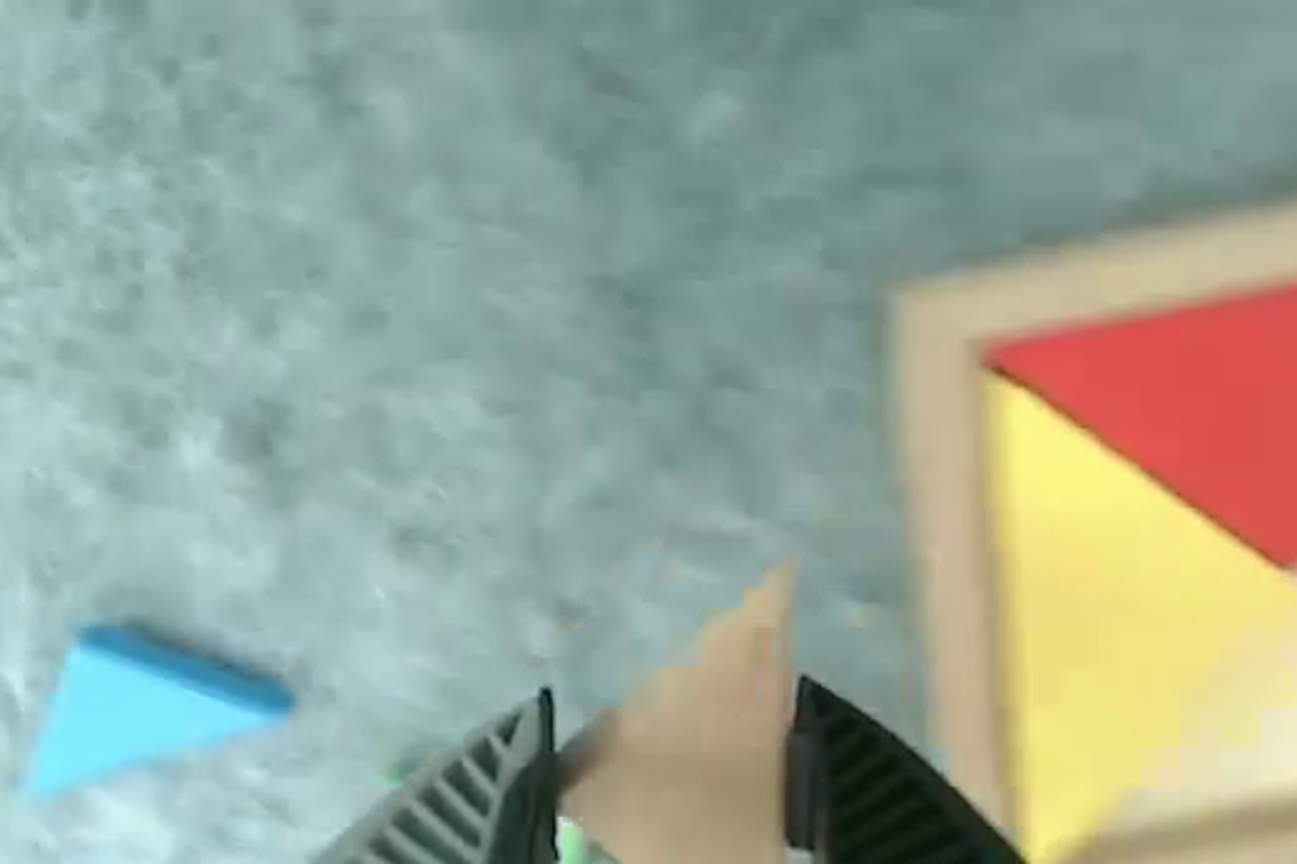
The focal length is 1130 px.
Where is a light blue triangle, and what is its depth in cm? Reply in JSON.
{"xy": [143, 703], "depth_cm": 18.5}
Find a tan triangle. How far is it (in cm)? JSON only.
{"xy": [703, 765], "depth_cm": 10.9}
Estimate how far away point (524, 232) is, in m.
0.16
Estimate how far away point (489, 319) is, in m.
0.16
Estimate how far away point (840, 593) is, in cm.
18.4
